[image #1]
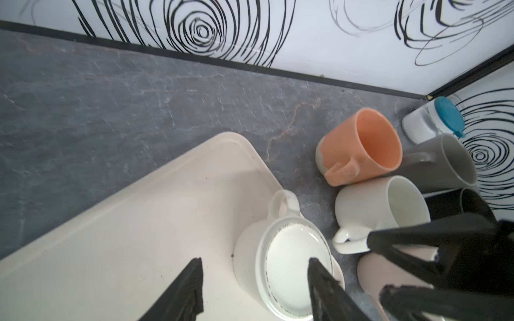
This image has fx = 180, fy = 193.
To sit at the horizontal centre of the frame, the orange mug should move left.
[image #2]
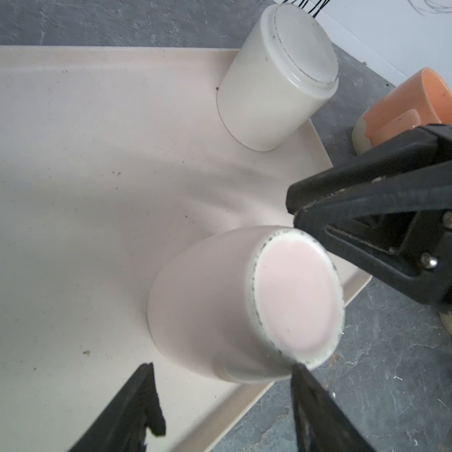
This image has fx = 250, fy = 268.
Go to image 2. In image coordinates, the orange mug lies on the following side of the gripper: right.
